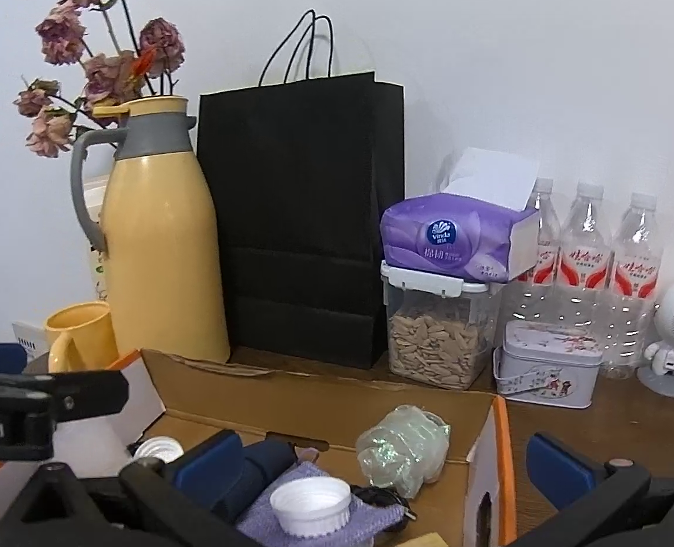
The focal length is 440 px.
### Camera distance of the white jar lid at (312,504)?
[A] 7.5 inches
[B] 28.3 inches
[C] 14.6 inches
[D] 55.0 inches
[A]

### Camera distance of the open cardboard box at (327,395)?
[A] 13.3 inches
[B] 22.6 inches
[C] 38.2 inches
[A]

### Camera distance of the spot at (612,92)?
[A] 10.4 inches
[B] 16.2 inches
[B]

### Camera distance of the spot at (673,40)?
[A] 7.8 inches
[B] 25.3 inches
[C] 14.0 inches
[C]

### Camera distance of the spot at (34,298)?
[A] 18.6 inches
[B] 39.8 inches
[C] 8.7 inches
[B]

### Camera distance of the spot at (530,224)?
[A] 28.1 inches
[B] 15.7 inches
[B]

